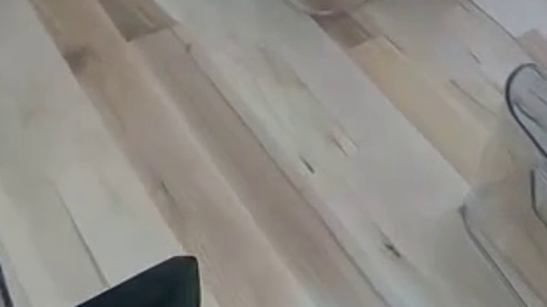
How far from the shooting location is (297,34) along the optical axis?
17.25 inches

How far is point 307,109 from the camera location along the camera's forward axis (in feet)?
1.29

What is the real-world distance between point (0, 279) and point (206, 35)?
21.6 cm

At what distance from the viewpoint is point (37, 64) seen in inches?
16.16

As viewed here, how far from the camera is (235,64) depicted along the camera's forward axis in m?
0.42

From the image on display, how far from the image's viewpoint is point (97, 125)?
0.38m

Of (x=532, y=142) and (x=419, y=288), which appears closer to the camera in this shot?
(x=532, y=142)

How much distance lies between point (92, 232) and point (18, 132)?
0.297 feet

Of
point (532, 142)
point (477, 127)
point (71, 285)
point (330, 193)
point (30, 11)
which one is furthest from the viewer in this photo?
point (30, 11)

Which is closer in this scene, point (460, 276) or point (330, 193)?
point (460, 276)

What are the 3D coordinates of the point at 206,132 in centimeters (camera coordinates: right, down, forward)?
(-4.3, -1.3, 38.0)

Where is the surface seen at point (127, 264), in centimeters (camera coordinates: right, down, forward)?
(-8.0, 6.2, 32.4)

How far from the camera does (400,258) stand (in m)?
0.33

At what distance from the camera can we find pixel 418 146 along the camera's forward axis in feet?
1.24

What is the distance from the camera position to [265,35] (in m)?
0.44

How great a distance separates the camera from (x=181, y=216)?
0.34m

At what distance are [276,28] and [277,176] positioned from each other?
134 mm

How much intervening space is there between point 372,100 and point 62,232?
0.711 ft

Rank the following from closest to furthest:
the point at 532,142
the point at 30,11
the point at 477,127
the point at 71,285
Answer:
the point at 532,142 < the point at 71,285 < the point at 477,127 < the point at 30,11

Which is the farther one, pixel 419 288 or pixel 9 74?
pixel 9 74

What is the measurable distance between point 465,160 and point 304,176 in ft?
0.36

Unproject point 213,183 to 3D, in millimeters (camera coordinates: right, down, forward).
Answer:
(-36, 19, 356)

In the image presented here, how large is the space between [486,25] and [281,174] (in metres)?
0.22
